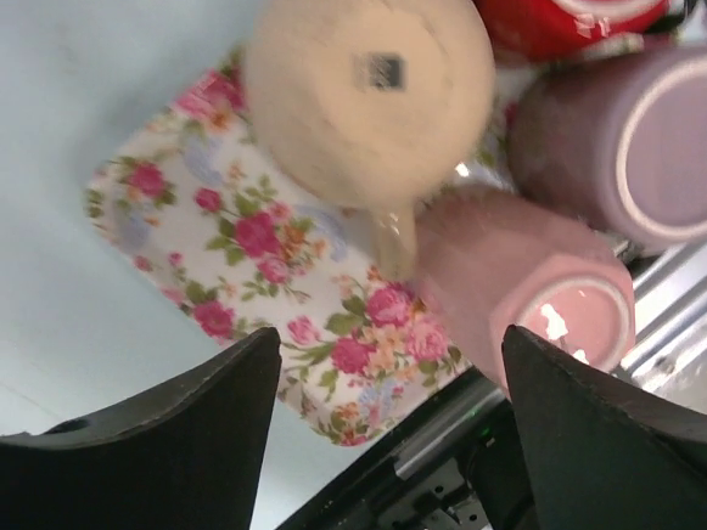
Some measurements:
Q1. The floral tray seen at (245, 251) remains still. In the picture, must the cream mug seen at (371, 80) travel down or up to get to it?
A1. down

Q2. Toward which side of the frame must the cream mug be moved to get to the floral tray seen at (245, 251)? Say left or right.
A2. left

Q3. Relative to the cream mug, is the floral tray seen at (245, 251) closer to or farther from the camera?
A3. farther

